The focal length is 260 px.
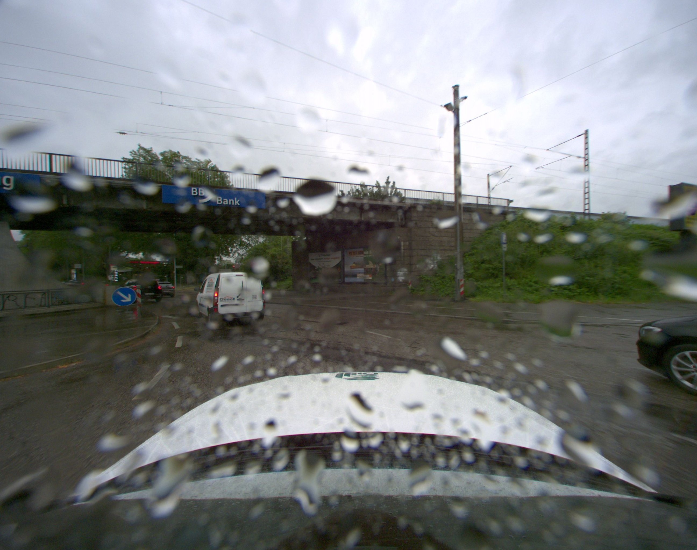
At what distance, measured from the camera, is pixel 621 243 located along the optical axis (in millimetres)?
15617

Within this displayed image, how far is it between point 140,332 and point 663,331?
12.2m

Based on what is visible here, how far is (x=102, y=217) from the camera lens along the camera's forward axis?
16.3 meters

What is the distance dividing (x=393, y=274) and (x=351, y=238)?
15.0 ft

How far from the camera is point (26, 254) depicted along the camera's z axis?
12863 mm

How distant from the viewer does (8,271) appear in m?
12.4

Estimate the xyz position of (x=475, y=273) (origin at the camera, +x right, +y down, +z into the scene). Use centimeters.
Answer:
(772, 1, 1651)

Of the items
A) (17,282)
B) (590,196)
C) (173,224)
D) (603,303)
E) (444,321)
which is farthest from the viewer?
(590,196)

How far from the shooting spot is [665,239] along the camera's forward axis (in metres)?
19.2

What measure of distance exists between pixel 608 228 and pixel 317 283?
24467mm

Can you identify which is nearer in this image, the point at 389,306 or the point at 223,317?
the point at 223,317

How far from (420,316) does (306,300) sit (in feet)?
26.6

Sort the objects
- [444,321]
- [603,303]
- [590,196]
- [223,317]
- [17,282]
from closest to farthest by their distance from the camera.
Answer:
[223,317] → [444,321] → [603,303] → [17,282] → [590,196]

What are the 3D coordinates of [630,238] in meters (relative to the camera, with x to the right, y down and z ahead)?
(19.54, -2.48, 18.40)

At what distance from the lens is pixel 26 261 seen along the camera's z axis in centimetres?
1286

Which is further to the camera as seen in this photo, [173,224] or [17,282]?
[173,224]

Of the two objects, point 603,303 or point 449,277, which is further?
point 449,277

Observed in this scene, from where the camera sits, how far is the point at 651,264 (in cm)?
1427

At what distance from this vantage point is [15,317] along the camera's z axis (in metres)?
10.1

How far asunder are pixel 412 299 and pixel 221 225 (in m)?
14.2

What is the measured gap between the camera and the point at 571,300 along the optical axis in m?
12.2

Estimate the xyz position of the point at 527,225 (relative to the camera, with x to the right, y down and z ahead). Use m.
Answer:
(12.59, -3.43, 18.80)

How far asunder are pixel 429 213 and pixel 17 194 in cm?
2145
